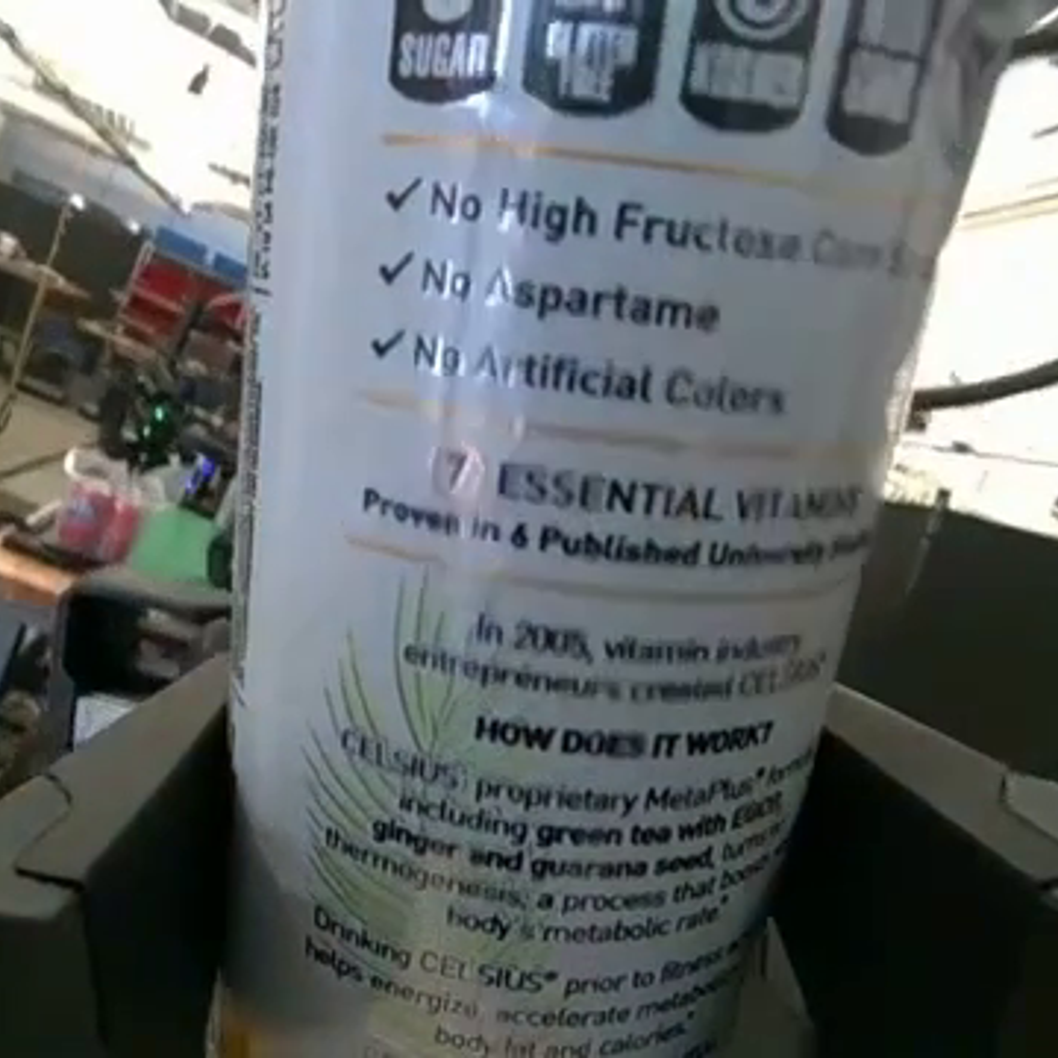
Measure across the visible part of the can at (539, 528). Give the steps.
True size ≈ 4.8 cm
Endpoints: (239, 514), (868, 545)
Size in pixels = √((868 − 239)² + (545 − 514)²) = 630 px
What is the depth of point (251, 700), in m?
0.078
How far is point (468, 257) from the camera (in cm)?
6.0
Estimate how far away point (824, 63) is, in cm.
5.7
